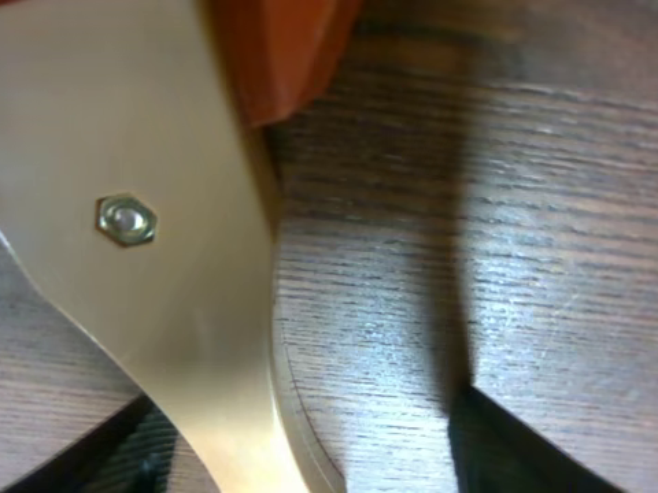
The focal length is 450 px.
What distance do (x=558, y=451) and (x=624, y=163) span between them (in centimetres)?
4.5

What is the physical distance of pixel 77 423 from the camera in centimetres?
10.0

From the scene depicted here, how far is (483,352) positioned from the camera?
9.1 centimetres

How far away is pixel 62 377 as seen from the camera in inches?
3.59

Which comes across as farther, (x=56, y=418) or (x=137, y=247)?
(x=56, y=418)

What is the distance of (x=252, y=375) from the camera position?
0.230 ft

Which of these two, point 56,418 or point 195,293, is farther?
point 56,418

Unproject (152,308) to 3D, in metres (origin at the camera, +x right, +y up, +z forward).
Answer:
(-0.025, -0.009, 0.062)

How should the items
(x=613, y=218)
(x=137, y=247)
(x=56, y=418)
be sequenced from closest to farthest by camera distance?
(x=137, y=247)
(x=613, y=218)
(x=56, y=418)

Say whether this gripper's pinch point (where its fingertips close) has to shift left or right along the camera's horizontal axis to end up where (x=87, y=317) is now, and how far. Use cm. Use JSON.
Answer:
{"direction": "left", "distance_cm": 3.0}

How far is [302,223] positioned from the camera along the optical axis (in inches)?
2.91

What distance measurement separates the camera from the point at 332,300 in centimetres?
8.3

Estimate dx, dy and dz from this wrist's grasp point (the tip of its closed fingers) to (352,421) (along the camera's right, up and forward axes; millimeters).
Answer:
(10, -5, 7)

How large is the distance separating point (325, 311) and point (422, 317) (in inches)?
0.74

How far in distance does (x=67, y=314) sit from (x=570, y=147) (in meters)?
0.078

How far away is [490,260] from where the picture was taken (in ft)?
0.261

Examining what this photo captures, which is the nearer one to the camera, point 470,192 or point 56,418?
point 470,192

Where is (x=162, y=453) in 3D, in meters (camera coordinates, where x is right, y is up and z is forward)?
(-0.032, -0.040, 0.085)

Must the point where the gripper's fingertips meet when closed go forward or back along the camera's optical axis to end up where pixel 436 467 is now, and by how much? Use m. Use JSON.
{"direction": "forward", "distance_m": 0.017}

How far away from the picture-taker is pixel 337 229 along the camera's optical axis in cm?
7.5

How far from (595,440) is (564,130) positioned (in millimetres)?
81

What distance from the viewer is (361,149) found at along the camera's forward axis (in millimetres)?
68

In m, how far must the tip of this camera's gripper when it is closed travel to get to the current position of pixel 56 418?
0.058

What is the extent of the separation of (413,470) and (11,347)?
0.315 feet

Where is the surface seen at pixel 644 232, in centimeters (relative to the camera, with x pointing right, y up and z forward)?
(5.4, 0.2, 7.8)

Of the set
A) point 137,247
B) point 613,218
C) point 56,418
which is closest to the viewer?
point 137,247
